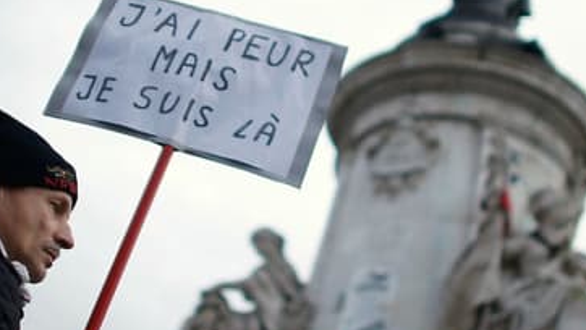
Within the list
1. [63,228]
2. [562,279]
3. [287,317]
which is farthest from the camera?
[287,317]

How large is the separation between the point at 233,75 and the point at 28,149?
1304 mm

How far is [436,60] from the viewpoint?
11546mm

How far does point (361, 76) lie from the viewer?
39.8 ft

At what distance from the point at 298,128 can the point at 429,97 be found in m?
8.38

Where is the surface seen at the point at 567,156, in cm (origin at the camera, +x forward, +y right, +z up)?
(1179, 327, 11)

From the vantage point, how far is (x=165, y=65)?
11.5 feet

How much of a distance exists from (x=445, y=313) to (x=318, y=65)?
21.4 ft

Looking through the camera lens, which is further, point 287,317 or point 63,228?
point 287,317

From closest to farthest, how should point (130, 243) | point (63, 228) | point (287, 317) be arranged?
point (63, 228) → point (130, 243) → point (287, 317)

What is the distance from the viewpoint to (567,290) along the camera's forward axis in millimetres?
8621

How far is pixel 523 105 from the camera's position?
11.5m

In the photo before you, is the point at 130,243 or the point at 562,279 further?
the point at 562,279

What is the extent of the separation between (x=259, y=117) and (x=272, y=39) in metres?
0.33

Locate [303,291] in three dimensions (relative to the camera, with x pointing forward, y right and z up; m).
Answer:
(10.95, 0.12, -1.39)

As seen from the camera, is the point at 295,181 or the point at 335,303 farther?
the point at 335,303

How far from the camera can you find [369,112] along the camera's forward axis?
39.5ft

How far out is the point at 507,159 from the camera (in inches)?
430

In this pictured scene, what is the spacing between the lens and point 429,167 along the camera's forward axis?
10969 millimetres

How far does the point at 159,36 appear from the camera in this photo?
3.58 metres

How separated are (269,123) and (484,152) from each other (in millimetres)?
7869

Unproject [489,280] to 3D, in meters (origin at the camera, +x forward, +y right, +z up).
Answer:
(9.39, 1.85, -1.08)

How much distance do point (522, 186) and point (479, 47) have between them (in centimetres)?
174
